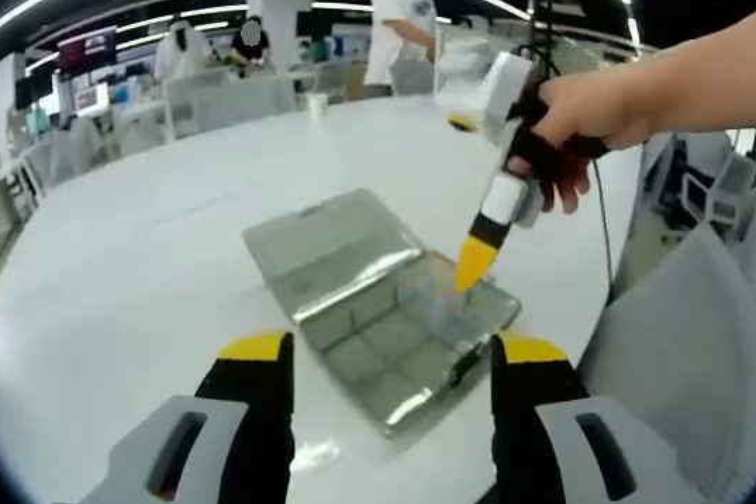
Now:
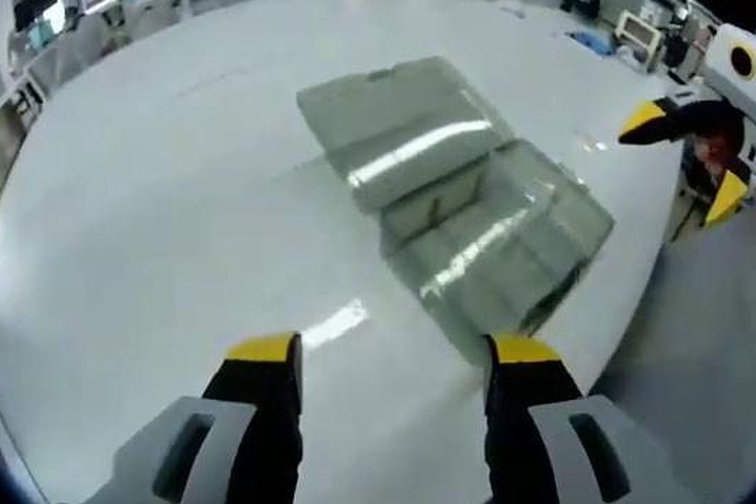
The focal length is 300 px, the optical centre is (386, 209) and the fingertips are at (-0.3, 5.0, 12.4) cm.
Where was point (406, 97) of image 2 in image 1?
[332, 228]
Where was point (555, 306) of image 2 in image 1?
[471, 388]
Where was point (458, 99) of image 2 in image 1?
[379, 225]
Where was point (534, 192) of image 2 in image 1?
[446, 293]
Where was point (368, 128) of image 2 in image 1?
[299, 259]
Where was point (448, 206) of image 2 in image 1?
[368, 314]
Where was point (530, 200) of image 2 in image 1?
[443, 301]
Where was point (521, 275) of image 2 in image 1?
[435, 364]
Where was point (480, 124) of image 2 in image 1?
[397, 242]
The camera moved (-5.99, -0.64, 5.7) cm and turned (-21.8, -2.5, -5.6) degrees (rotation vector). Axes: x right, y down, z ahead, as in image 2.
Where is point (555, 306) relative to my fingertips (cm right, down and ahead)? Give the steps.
In image 1: (471, 388)
Lens distortion: too large to triangulate
Depth ≈ 15.9 cm
Right of the camera ≈ 10.6 cm
Down from the camera ≈ 6.1 cm
Offset = (right, down, depth) - fingertips = (10.6, 6.1, 15.9) - (-0.3, 5.0, 12.4) = (10.9, 1.1, 3.5) cm
Is that point where the fingertips would close? no
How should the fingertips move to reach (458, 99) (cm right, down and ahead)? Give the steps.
In image 1: (379, 225)
Lens distortion: too large to triangulate
Depth ≈ 27.3 cm
Right of the camera ≈ 7.0 cm
Down from the camera ≈ -10.7 cm
Offset = (right, down, depth) - fingertips = (7.0, -10.7, 27.3) - (-0.3, 5.0, 12.4) = (7.3, -15.7, 14.9) cm
Is that point where the fingertips would close? no
